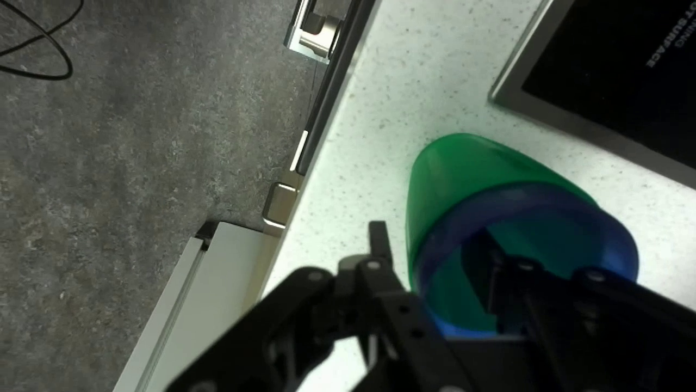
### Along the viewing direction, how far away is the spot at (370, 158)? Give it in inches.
Somewhere near 8.8 in.

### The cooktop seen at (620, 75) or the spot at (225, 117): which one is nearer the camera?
The cooktop seen at (620, 75) sits closer.

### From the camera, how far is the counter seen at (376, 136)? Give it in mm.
About 217 mm from the camera.

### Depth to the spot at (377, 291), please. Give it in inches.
Roughly 4.3 in from the viewpoint.

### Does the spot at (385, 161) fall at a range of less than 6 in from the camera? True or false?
False.

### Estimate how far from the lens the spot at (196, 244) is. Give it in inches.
The depth is 47.1 in.

